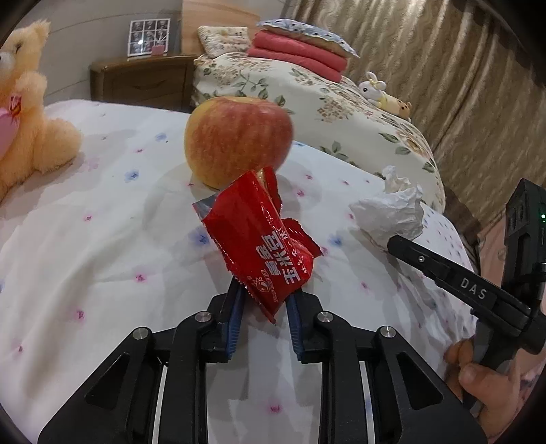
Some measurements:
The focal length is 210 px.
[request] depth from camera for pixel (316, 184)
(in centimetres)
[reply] 22.3 cm
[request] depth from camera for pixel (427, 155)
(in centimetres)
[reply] 63.5 cm
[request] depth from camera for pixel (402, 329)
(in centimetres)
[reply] 13.0 cm
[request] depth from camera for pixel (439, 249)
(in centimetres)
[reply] 21.7 cm
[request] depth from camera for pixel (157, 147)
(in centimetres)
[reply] 20.1 cm
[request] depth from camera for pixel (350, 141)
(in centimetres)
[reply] 72.2 cm
